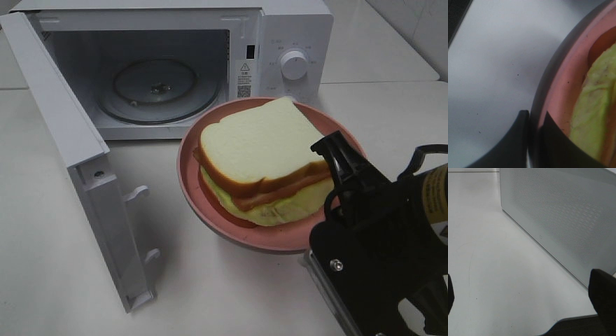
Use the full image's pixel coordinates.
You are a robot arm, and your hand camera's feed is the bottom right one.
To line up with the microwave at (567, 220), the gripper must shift right.
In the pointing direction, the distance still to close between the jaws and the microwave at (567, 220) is 23.0 cm.
